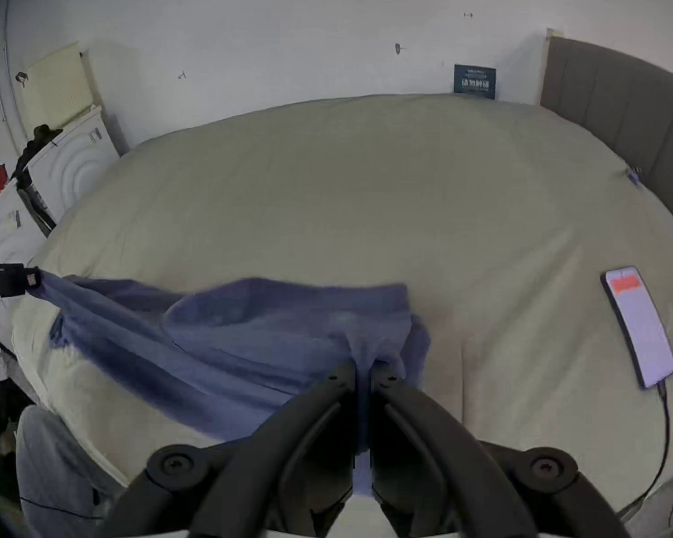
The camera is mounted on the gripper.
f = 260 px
[INFO] pixel (243, 226) depth (millimetres): 370
[INFO] distance pixel (437, 250) to pixel (507, 64) (millimetres): 996
[INFO] pixel (475, 364) depth (millimetres): 197
[INFO] sensor-to-pixel (437, 250) distance (millimetres): 282
